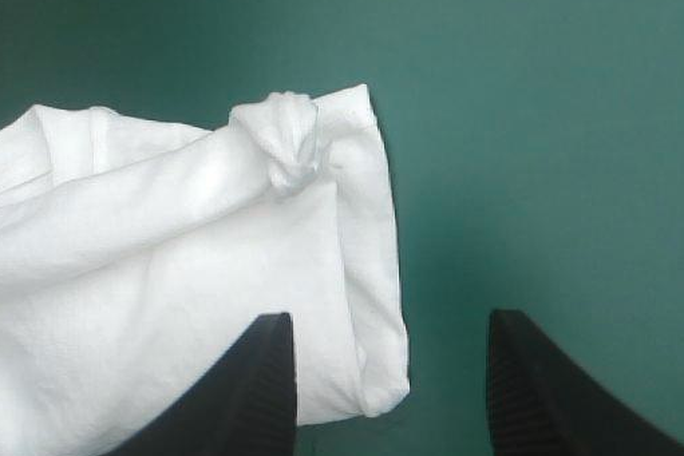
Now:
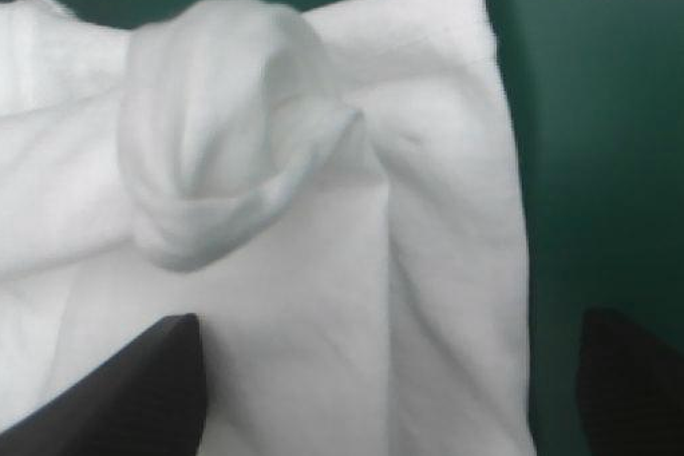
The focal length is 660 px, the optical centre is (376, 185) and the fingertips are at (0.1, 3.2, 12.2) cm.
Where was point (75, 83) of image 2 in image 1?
[132, 152]
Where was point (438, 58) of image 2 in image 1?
[349, 126]
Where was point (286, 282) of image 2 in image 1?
[294, 230]
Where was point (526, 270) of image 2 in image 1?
[395, 233]
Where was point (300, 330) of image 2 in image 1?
[302, 254]
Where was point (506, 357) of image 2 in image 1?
[388, 280]
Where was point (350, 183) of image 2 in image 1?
[320, 181]
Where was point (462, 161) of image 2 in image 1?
[362, 174]
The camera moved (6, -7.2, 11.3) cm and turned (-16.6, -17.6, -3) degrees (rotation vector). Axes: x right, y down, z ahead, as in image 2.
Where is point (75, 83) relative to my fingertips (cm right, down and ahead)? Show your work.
Same point in image 1: (132, 152)
Lens distortion: small
Without the rotation = (132, 152) rotated by (16.6, 17.6, 3) degrees = (346, -49)
Parallax in x = 346 - 75 = 271 px
Pixels from centre = 346 - 376 = -30 px
Depth = (focal length · move right - pixels from centre · move ahead) / parallax = (660 · 6 - (-30) · 11.3) / 271 = (3960 - (-339)) / 271 = 4299 / 271 = 15.9 cm
Right of the camera = (x - centre x) · depth / focal length = (75 - 376) · 15.9 / 660 = -7.3 cm
Down from the camera = (y - centre y) · depth / focal length = (83 - 185) · 15.9 / 660 = -2.5 cm
From the fingertips = (right, down, depth) - fingertips = (-7.3, -2.5, 15.9) - (0.1, 3.2, 12.2) = (-7.4, -5.7, 3.7) cm
If I closed now, would that point be between the fingertips? no
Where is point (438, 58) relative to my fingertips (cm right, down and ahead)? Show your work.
Same point in image 1: (349, 126)
Lens distortion: small
Without the rotation = (349, 126) rotated by (16.6, 17.6, 3) degrees = (572, -81)
Parallax in y = -81 - 58 = -139 px
Pixels from centre = -81 - 185 = -266 px
Depth = (focal length · move down - pixels from centre · move ahead) / parallax = (660 · (-7.2) - (-266) · 11.3) / (-139) = (-4752 - (-3005.8)) / (-139) = -1746.2 / (-139) = 12.6 cm
Right of the camera = (x - centre x) · depth / focal length = (438 - 376) · 12.6 / 660 = 1.2 cm
Down from the camera = (y - centre y) · depth / focal length = (58 - 185) · 12.6 / 660 = -2.4 cm
From the fingertips = (right, down, depth) - fingertips = (1.2, -2.4, 12.6) - (0.1, 3.2, 12.2) = (1.1, -5.6, 0.4) cm
If I closed now, would that point be between the fingertips? no
